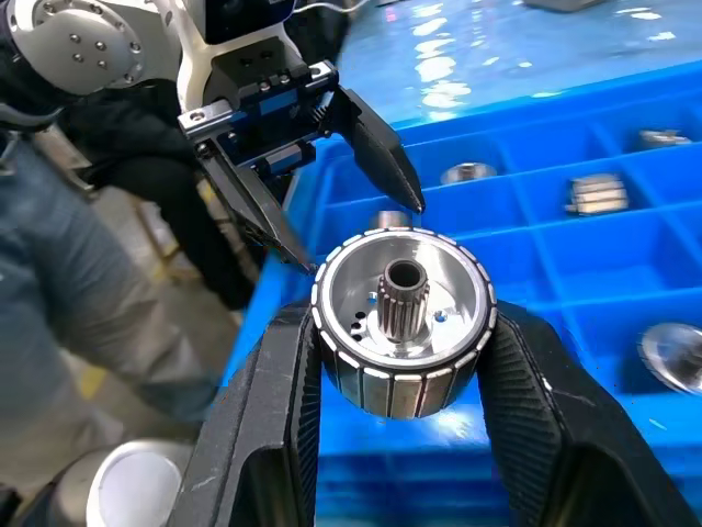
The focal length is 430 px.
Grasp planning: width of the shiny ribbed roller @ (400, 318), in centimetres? The breadth of the shiny ribbed roller @ (400, 318) is about 3.4 cm.
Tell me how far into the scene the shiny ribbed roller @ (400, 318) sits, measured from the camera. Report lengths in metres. The range from the camera to the shiny ribbed roller @ (400, 318) is 0.079 m.
